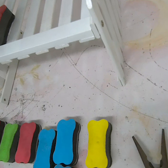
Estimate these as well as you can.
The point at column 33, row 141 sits 30.7 centimeters from the camera.
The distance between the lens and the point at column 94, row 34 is 18.7 centimeters.
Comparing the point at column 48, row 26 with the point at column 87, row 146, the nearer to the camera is the point at column 48, row 26.
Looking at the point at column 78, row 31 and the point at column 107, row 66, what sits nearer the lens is the point at column 78, row 31.
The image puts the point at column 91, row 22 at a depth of 17.6 centimeters.
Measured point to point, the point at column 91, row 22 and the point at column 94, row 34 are 1.5 centimeters apart.
